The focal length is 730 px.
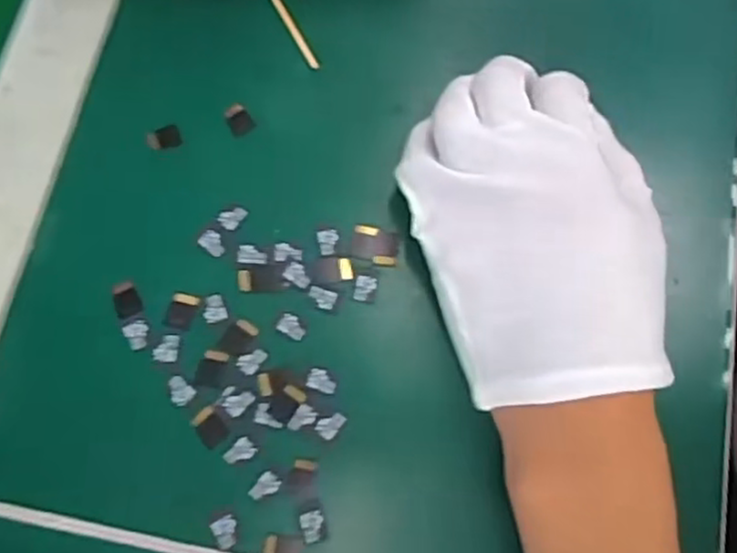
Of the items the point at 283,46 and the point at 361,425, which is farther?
the point at 283,46

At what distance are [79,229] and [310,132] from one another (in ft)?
0.354

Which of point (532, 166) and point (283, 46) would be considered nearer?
point (532, 166)

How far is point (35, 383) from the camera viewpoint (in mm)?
297

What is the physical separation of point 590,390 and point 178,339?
0.163 m

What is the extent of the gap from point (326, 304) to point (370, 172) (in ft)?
0.203

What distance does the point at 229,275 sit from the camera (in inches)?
12.14

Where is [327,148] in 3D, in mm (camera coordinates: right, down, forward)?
(-18, -58, 322)

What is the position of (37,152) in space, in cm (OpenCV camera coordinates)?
(-14.6, -5.5, 31.6)

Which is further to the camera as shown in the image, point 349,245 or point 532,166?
point 349,245

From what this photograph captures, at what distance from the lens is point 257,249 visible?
1.021 ft

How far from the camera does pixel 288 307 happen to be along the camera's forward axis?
0.307m

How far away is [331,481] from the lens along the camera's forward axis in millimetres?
295

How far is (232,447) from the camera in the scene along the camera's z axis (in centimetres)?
29.5

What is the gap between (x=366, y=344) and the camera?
0.307 metres

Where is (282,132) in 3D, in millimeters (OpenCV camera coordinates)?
(-39, -65, 323)

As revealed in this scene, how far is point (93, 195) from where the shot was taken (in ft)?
1.026

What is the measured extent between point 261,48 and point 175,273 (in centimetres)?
11.1

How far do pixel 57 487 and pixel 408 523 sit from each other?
0.136 meters

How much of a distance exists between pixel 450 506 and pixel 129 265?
0.164 m

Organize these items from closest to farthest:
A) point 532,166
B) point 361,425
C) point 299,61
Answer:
point 532,166 < point 361,425 < point 299,61

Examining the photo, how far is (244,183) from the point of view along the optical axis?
318mm

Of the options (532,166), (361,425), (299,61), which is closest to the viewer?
(532,166)
